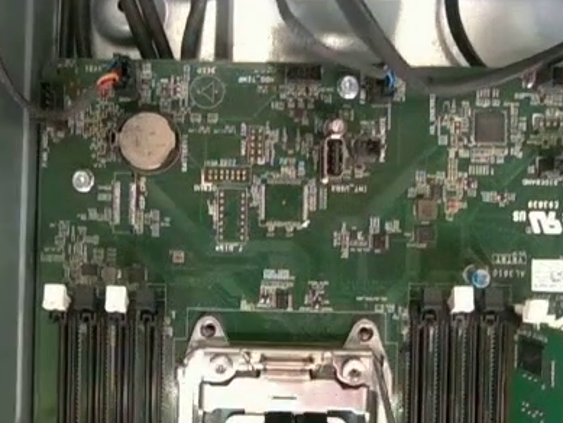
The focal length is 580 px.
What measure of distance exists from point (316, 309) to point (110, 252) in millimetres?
76

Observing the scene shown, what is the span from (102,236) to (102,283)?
1.7 centimetres

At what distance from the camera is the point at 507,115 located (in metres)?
0.210

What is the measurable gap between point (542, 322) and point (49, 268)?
169 millimetres

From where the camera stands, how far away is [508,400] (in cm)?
19.9

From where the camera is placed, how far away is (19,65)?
19.1 centimetres

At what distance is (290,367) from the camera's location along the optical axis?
7.83 inches

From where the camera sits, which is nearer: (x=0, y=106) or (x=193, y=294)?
(x=0, y=106)

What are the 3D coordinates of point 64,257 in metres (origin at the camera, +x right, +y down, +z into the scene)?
(-0.078, 0.016, 0.203)

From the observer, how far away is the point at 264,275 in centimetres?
20.5

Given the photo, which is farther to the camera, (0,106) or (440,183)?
(440,183)

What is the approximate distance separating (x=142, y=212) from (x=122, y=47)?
6.7 centimetres

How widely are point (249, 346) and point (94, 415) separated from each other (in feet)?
0.198

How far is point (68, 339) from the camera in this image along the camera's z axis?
19.9 centimetres

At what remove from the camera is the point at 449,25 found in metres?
0.216

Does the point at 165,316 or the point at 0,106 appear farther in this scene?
the point at 165,316

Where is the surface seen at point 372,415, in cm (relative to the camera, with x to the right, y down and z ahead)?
(3.2, 7.2, 20.3)

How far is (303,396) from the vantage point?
197 mm

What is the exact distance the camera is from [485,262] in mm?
208

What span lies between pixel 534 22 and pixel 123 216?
0.173 metres

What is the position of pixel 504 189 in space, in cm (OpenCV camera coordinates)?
(8.0, -0.8, 20.9)
